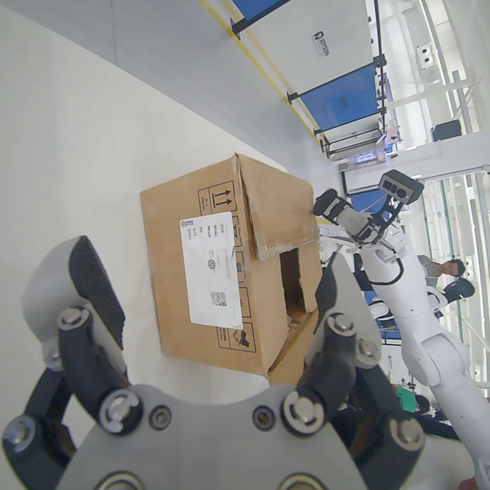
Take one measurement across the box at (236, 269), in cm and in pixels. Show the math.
Actual size ≈ 23.4 cm
Edges: (222, 161), (250, 372)
Size in pixels = √((250 − 222)² + (372 − 161)²) = 213 px
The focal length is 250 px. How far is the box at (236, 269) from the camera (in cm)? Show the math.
Depth = focal length × actual size / size in pixels = 250 × 23.4 / 213 = 27.5 cm
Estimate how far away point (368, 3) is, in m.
2.01
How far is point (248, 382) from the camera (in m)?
0.53
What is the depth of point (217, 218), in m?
0.29
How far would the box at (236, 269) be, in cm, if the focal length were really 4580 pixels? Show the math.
Depth = focal length × actual size / size in pixels = 4580 × 23.4 / 213 = 503.2 cm
